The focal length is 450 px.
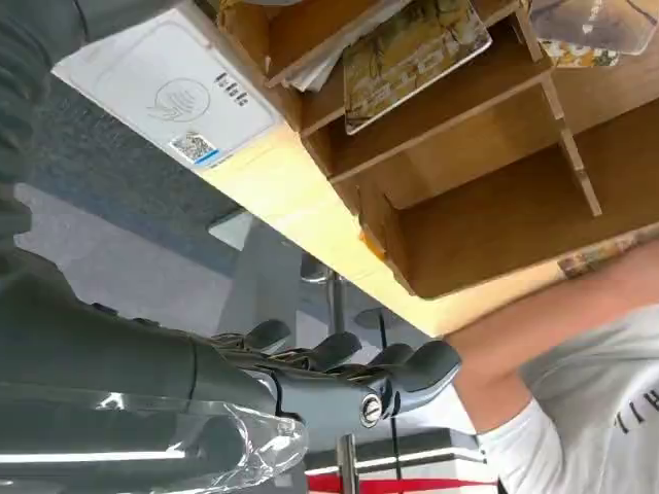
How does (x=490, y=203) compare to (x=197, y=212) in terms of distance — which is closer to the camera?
(x=490, y=203)

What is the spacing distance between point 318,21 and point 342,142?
0.054 metres

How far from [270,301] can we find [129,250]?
714 mm

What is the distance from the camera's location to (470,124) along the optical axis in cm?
22.9

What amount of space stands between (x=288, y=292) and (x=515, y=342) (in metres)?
1.041

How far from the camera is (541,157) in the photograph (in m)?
0.234

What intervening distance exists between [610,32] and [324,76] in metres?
0.126

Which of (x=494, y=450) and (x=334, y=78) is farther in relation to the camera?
(x=494, y=450)

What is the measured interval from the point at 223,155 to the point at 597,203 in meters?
0.217

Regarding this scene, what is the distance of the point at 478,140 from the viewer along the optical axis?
23.5cm

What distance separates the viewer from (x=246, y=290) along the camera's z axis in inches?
55.81

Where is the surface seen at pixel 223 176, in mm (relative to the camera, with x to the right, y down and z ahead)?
(-84, -56, 353)

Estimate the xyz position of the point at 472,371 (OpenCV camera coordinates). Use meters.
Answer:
(0.194, 0.169, 0.606)

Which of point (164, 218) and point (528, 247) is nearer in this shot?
point (528, 247)

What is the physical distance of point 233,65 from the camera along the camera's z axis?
9.50 inches

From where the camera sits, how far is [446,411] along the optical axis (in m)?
4.316

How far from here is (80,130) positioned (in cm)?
124.7

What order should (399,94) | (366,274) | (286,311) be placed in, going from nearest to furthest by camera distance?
(399,94)
(366,274)
(286,311)

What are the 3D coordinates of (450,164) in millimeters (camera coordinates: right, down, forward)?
(67, -46, 246)

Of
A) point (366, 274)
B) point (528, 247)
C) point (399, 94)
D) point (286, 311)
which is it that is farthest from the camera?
point (286, 311)

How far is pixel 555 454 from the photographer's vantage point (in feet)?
2.103

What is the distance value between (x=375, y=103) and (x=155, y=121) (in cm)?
16.3

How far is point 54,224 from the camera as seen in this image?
160.2 cm
